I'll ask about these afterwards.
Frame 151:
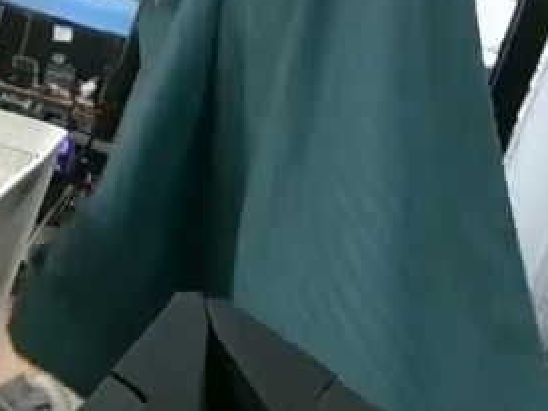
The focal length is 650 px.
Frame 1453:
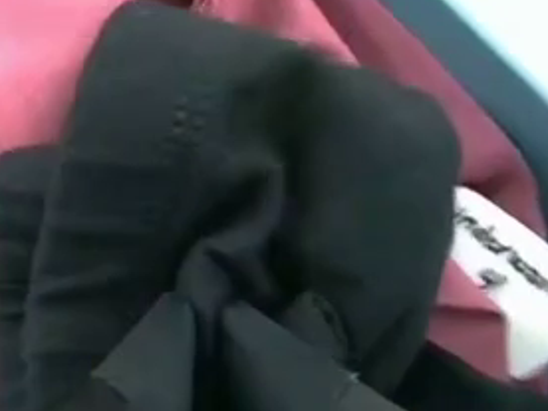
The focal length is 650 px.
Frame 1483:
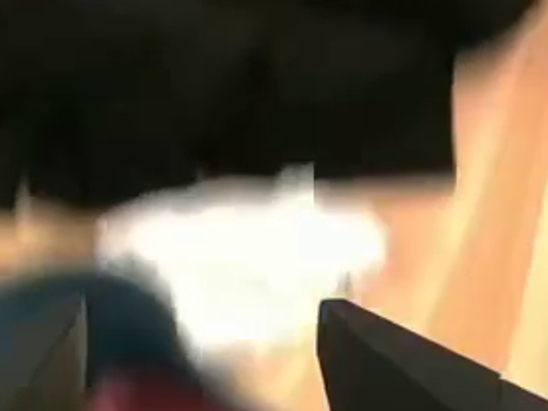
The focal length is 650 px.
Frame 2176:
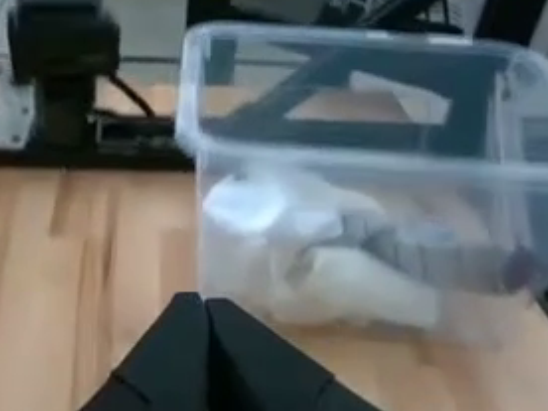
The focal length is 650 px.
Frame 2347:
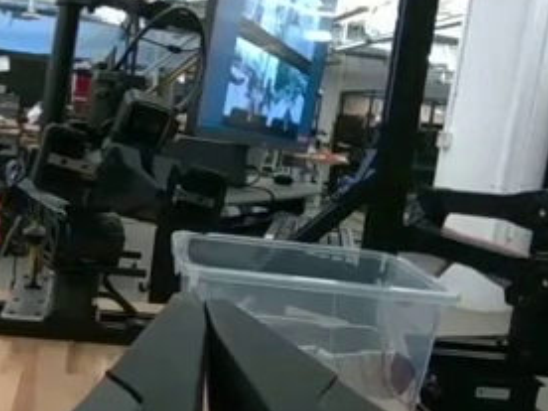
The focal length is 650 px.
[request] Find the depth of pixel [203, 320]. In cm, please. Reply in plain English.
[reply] 9.5 centimeters, roughly.
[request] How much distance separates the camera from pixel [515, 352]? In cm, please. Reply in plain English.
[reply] Approximately 89.5 centimeters.
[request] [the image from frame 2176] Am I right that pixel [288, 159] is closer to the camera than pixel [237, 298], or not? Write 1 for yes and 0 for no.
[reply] 1
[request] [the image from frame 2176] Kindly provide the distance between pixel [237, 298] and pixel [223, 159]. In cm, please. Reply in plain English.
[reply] That's roughly 11.7 centimeters.
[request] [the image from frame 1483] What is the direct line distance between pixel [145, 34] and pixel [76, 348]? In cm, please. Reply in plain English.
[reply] Estimated: 26.8 centimeters.
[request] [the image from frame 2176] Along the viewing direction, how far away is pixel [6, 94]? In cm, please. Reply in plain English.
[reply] Approximately 60.1 centimeters.
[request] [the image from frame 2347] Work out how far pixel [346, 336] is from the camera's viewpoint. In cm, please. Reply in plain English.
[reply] It's roughly 60.8 centimeters from the lens.
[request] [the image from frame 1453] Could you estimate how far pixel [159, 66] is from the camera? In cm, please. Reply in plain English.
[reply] Estimated at 11.6 centimeters.
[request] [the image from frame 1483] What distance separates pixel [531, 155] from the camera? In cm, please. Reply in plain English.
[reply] It's about 41.5 centimeters away.
